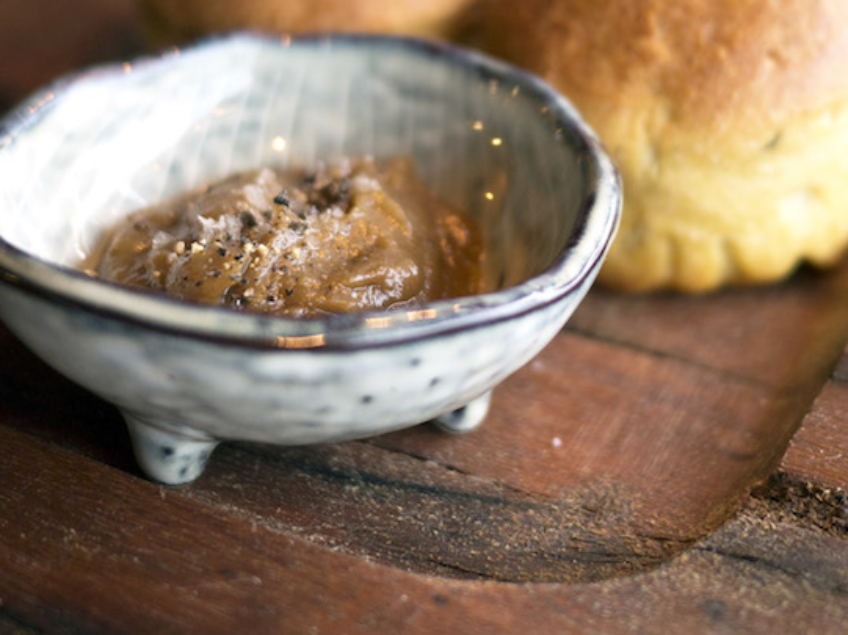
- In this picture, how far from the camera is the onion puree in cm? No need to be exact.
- 27 centimeters
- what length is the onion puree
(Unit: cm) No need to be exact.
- 6 centimeters
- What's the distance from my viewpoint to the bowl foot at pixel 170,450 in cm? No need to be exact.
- 26 centimeters
